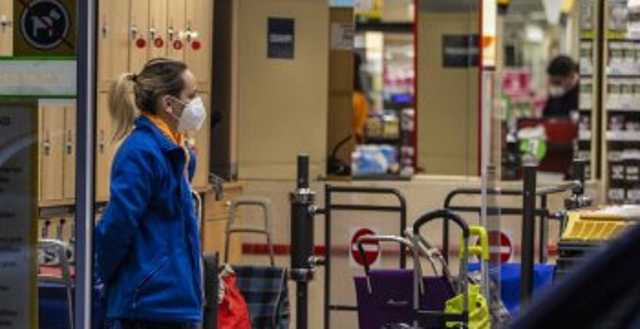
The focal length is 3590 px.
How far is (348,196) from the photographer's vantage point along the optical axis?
55.4 ft

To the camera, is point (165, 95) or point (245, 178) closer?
point (165, 95)

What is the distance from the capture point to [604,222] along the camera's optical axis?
39.6 ft

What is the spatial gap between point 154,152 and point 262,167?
9.01m

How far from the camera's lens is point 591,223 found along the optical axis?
39.6 ft

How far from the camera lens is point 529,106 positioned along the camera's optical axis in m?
55.1

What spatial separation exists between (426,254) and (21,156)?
3666mm

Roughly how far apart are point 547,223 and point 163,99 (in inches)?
163

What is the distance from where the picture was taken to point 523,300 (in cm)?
1384

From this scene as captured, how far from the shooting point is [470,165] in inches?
993

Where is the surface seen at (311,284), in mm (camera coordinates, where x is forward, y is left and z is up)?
(17527, 40, -585)

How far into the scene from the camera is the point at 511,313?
14464 millimetres

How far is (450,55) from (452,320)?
534 inches

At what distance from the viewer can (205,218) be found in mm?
18157

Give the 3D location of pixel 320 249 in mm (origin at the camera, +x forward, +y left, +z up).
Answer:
(16945, -4, -402)

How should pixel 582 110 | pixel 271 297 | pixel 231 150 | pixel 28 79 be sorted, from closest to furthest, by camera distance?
pixel 28 79, pixel 271 297, pixel 231 150, pixel 582 110

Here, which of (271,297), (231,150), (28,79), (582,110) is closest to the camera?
(28,79)

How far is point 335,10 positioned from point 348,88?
0.58 m

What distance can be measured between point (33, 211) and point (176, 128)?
5.34 feet

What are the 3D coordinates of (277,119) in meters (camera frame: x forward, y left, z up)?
(20.55, 0.25, 0.26)

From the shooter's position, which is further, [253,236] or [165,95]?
[253,236]

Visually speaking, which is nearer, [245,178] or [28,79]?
[28,79]

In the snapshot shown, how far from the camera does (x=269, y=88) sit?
20.5m
